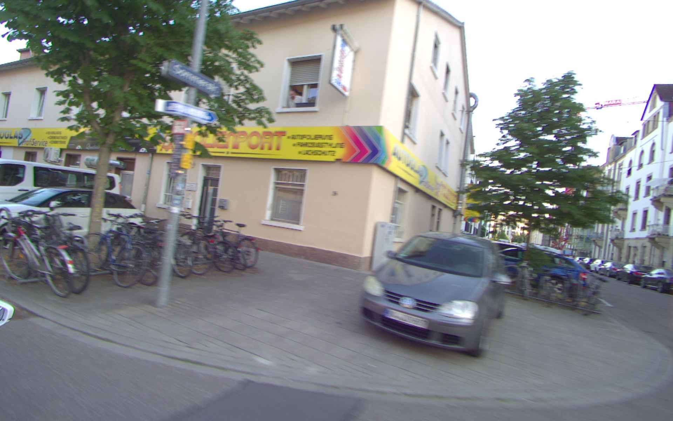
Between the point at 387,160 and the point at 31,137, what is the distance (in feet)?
66.4

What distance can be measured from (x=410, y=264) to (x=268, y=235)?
672 cm

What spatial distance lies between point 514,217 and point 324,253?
7.67 metres

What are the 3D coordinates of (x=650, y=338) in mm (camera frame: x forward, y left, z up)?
(7573, -6849, -2494)

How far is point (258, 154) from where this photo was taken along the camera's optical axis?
453 inches

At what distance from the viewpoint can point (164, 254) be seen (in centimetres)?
485

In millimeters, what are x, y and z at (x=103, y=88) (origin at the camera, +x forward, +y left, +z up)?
(6420, 4349, 2338)

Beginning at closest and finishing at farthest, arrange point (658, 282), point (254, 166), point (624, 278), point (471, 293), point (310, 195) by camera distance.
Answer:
1. point (471, 293)
2. point (310, 195)
3. point (254, 166)
4. point (658, 282)
5. point (624, 278)

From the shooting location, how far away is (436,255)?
658 cm

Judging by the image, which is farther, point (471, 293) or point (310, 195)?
point (310, 195)

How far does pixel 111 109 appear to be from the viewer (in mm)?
7201

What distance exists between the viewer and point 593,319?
28.5 ft

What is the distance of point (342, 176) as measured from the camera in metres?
10.2

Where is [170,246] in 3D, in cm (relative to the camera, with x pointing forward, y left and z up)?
(484, 234, -36)

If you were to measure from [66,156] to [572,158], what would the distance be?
72.0 ft

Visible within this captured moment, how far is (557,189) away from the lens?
11564 mm

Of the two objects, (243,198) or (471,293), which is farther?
(243,198)

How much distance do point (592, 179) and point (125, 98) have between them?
1270 centimetres

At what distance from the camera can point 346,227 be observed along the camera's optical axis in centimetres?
1001

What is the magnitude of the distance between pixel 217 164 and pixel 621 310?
14.5 m

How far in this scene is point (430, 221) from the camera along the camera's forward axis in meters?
17.5

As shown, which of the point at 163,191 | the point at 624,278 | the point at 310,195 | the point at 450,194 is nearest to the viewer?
the point at 310,195

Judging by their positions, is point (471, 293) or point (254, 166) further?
point (254, 166)
